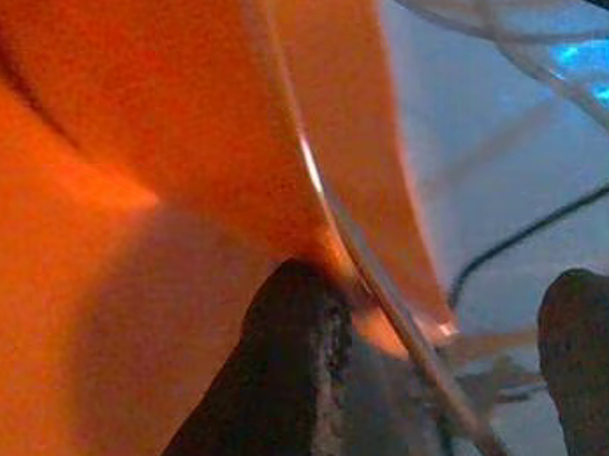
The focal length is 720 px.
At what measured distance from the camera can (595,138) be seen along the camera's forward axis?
1.502 ft

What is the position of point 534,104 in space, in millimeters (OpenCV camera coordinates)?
(151, -81, 457)

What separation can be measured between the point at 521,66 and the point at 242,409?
0.423 meters

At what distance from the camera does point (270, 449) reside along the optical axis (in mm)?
65

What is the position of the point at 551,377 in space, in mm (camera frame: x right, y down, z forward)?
(33, 20, 91)

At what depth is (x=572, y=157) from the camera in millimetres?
467

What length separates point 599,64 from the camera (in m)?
0.438

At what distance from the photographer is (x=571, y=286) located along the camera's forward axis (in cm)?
9.1

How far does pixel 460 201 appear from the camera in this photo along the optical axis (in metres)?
0.496

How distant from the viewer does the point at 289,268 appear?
8.8cm

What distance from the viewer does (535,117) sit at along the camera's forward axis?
0.461 metres

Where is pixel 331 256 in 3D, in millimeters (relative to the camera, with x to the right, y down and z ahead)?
(4, 4, 91)

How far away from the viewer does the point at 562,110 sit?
1.492 feet
